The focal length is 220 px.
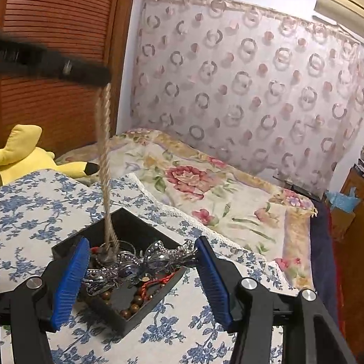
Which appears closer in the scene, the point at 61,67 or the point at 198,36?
the point at 61,67

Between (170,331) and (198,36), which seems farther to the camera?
(198,36)

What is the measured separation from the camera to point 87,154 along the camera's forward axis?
100.5cm

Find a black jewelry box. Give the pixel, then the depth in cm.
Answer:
(108,312), 18.3 cm

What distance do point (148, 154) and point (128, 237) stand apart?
3.129ft

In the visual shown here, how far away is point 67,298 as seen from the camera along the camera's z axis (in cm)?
6.8

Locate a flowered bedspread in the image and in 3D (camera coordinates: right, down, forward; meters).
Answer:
[213, 189], at (0.163, 0.038, 1.109)

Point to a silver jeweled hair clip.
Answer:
[142, 261]

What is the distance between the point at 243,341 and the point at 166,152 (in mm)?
1304

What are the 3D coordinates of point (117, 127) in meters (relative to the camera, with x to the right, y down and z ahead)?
(-0.712, -0.616, 2.301)

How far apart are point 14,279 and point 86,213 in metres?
0.179

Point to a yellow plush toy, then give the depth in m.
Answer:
(16,164), 0.536 m

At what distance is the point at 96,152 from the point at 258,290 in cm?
110.4

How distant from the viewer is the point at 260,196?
3.795ft

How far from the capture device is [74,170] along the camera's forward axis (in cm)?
67.7

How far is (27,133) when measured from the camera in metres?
0.531

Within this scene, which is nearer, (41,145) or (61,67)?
(61,67)

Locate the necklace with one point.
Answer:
(105, 168)

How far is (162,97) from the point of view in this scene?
2060 millimetres

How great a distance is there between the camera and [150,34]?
179.9 centimetres

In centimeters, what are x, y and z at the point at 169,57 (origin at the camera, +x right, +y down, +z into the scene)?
(-6.9, -121.0, 185.5)

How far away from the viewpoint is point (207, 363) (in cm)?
18.9
